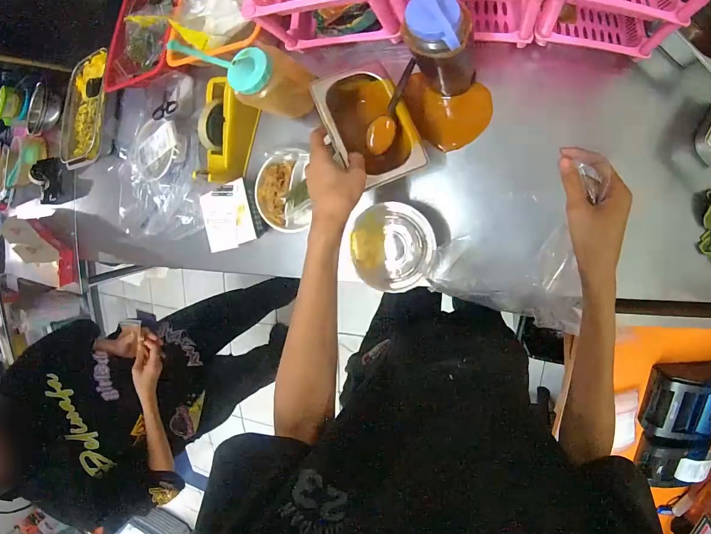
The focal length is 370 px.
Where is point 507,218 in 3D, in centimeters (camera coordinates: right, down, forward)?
(36.5, -11.8, 83.3)

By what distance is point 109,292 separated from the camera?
81.83 inches

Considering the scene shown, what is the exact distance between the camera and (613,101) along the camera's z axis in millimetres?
513

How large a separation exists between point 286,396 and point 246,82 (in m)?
0.362

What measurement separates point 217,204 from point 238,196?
0.146 ft

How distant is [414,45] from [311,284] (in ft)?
0.954

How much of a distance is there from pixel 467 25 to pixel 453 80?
6.00 inches

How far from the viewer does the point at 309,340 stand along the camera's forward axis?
38.1cm

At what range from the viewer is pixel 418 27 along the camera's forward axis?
32.2cm

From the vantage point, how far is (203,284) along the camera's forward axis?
1782mm

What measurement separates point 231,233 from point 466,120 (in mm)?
429

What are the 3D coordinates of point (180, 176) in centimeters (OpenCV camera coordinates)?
(-33.5, -16.9, 62.7)

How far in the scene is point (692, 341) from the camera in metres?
0.434

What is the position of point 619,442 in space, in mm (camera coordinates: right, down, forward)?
(496, 340, 509)

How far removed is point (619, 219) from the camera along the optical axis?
0.278 m

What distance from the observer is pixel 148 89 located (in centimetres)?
62.1

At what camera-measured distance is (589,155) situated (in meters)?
0.300
